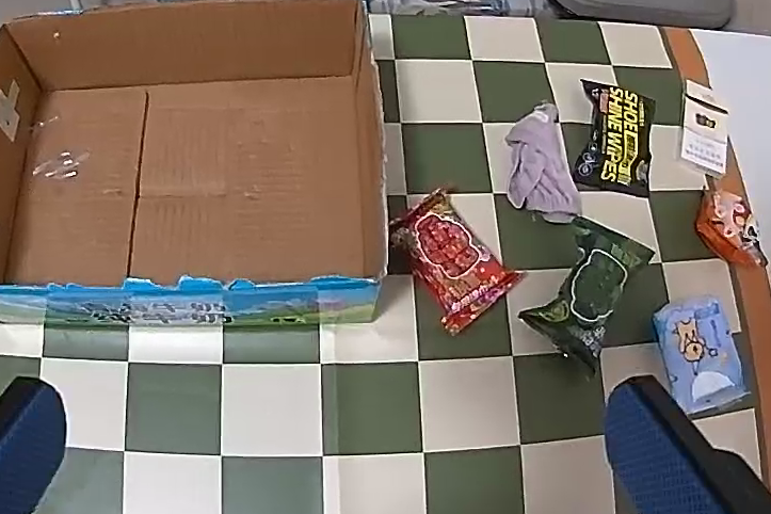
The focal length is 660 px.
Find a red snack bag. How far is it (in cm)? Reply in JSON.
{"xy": [462, 274], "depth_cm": 50.0}
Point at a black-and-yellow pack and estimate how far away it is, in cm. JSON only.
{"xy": [615, 159], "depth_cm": 56.0}
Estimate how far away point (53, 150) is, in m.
0.567
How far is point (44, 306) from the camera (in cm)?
44.0
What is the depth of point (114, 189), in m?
0.552
